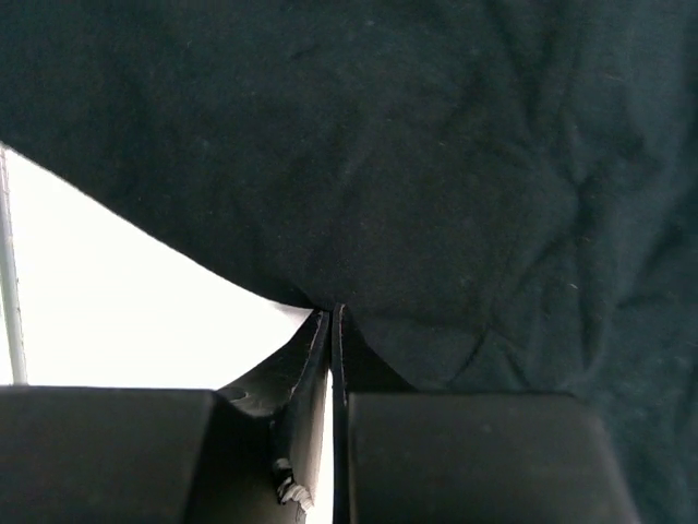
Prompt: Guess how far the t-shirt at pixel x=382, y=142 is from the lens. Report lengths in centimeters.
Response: Around 13.6 centimeters.

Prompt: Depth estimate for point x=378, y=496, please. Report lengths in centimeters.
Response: 2.9 centimeters, roughly.

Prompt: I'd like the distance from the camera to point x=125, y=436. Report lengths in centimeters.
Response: Point x=125, y=436 sits about 3.1 centimeters away.

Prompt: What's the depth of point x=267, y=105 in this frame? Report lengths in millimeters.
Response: 131 millimeters or so.

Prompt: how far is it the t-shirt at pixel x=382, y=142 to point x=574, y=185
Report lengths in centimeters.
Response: They're about 6.7 centimeters apart.

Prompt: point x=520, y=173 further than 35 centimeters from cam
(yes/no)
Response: no

